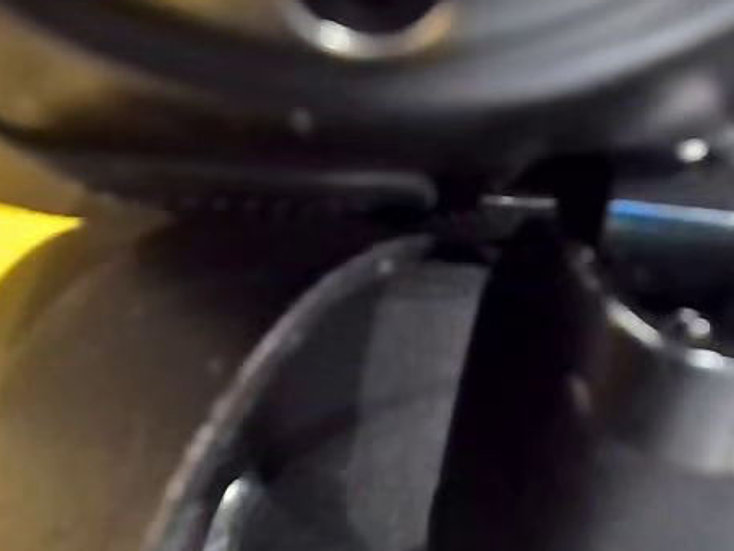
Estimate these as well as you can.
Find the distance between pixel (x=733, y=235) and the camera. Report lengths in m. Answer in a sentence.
I'd estimate 0.050 meters.
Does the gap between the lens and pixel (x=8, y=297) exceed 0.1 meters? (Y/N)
N
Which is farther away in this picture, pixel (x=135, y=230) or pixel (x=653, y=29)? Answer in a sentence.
Pixel (x=135, y=230) is further.
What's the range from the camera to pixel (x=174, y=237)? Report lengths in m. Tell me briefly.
Somewhere near 0.071 meters.
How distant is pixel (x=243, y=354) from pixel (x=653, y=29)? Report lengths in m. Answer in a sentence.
It's about 0.051 meters.
